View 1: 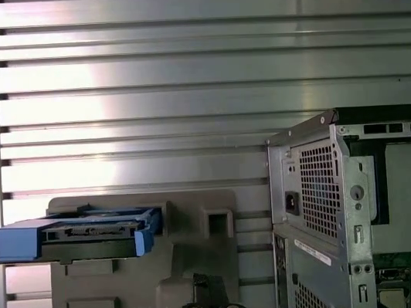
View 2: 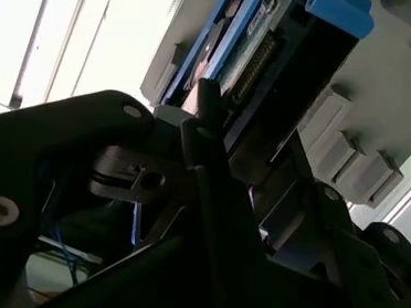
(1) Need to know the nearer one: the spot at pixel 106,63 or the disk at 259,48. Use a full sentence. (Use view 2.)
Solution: In the comparison between the spot at pixel 106,63 and the disk at 259,48, the closer to the camera is the disk at 259,48.
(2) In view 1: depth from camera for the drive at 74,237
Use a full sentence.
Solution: Looking through the camera, the drive at 74,237 is about 202 mm away.
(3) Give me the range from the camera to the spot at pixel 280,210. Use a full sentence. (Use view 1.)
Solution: Relative to the camera, the spot at pixel 280,210 sits at a depth of 354 mm.
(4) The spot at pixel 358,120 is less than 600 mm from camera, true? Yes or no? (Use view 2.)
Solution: yes
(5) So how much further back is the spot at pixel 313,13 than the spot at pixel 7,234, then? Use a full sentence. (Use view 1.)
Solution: How much farther the spot at pixel 313,13 is than the spot at pixel 7,234 from the camera: 197 mm.
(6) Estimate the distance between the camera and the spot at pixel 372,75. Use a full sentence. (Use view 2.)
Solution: The spot at pixel 372,75 has a depth from the camera of 306 mm.
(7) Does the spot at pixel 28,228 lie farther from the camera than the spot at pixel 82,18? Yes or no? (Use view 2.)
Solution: no
